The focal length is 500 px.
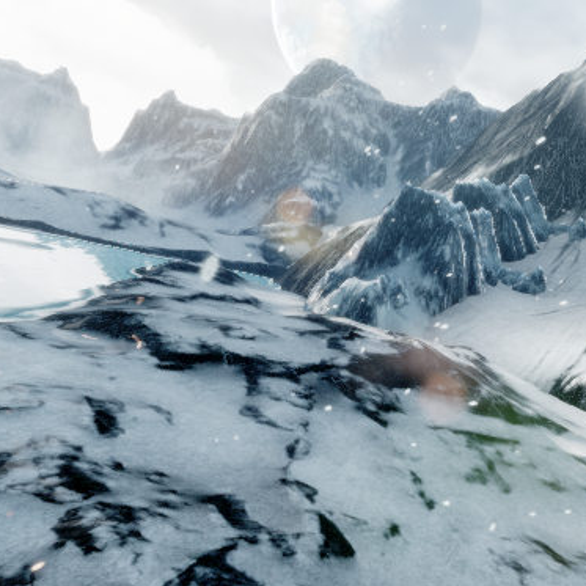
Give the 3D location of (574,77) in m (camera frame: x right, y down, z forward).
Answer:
(25.51, -19.51, 42.32)

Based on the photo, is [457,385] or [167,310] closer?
[457,385]

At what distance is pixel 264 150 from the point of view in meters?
69.0

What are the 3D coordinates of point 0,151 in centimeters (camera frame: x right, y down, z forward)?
(-4284, -2122, 8153)

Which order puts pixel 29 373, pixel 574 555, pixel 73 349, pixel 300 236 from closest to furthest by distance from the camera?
pixel 574 555
pixel 29 373
pixel 73 349
pixel 300 236

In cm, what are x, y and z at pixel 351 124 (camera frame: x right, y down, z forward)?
(891, -2473, 7307)

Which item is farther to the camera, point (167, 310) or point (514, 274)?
point (514, 274)

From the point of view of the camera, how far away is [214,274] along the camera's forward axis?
25985 mm

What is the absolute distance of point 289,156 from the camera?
68.0 m

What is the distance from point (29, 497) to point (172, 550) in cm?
150

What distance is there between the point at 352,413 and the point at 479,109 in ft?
241

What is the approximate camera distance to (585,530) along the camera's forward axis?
24.1 ft

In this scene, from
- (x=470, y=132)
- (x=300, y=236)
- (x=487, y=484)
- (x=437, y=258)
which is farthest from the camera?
(x=470, y=132)

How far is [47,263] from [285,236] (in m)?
26.9

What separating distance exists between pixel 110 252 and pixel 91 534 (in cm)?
2959

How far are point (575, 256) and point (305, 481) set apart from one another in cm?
2845

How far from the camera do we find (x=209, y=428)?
26.1 ft

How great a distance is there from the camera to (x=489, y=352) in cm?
1963

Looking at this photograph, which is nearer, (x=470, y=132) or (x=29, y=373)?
(x=29, y=373)

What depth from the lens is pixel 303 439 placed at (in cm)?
807

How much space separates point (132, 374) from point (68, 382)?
4.10 feet

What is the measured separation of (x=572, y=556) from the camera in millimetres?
6316

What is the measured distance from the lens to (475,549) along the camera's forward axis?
19.7 feet
